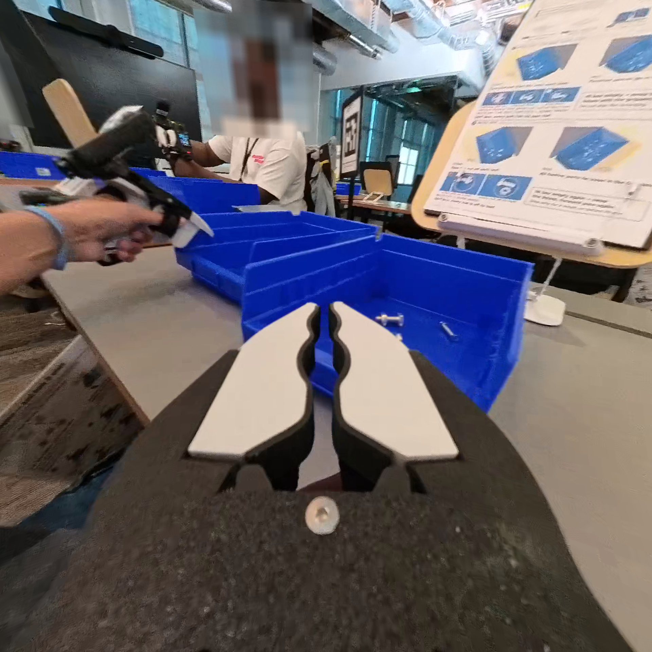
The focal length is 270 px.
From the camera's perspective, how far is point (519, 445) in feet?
0.730

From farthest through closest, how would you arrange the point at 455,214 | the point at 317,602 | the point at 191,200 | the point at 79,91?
the point at 79,91 > the point at 191,200 > the point at 455,214 > the point at 317,602

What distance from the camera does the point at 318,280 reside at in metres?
0.329

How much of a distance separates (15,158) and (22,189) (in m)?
0.332

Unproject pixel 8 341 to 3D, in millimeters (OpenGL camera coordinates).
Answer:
(-1656, -82, -1429)

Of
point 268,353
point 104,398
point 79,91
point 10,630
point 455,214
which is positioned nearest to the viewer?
point 268,353

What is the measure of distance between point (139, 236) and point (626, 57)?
2.356 feet

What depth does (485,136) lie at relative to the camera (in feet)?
1.485

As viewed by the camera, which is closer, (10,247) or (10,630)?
(10,630)

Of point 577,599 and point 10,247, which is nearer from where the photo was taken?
point 577,599

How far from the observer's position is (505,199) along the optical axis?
0.418m

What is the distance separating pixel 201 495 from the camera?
0.055m

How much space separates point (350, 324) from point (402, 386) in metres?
0.036

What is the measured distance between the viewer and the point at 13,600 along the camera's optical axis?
0.124 meters

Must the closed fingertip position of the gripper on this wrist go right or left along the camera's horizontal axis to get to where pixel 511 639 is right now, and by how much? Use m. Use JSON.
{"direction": "right", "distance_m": 0.026}

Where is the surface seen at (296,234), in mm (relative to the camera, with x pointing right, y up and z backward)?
(-68, 209, -628)

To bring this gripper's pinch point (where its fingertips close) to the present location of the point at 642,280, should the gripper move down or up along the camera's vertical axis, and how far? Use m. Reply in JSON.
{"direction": "up", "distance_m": 0.275}

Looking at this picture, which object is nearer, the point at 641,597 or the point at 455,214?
the point at 641,597

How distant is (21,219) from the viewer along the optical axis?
0.270 metres

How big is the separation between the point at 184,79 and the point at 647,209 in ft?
14.603

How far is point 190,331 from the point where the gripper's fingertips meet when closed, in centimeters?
25.0

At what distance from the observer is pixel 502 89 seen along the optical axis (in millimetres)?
453

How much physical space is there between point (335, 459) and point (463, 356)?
0.214 metres

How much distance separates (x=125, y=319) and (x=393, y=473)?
0.390 m

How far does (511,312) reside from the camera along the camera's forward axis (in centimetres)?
24.3

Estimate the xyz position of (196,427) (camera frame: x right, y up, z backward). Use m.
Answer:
(-0.033, -0.025, -0.069)

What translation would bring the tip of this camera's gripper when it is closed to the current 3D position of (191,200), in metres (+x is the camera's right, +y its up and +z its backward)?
(-0.405, 0.370, -0.682)
